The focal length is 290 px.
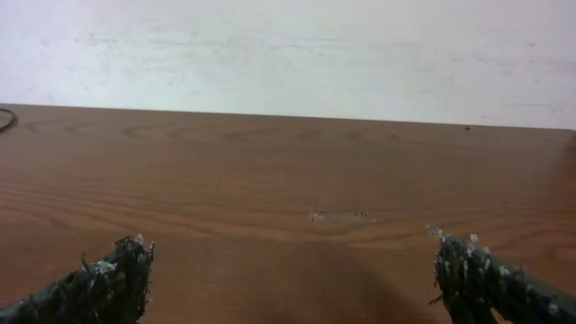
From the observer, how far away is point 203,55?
0.56 meters

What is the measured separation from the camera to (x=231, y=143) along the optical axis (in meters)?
0.51

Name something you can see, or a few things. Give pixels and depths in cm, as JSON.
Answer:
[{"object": "white wall", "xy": [288, 45], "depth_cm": 54.5}]

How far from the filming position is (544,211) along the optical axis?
37.3 cm

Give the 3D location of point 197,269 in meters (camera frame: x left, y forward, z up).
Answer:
(0.087, 0.288, -0.108)

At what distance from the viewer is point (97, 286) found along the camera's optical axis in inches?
2.99

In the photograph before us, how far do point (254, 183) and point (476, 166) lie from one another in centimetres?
35.3

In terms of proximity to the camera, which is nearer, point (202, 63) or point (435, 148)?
point (435, 148)

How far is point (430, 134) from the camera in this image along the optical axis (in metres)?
0.55

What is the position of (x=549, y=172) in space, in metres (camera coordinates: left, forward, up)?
(-0.412, 0.451, -0.019)

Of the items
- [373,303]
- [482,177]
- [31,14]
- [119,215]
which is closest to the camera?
[373,303]

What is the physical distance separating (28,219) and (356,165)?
43.6cm

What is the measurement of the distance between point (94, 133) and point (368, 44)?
0.53m

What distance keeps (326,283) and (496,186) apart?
309 mm

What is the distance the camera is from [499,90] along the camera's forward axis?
1.831ft

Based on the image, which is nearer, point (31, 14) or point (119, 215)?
point (119, 215)

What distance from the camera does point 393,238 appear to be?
32.8 cm

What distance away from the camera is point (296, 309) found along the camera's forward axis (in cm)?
25.5
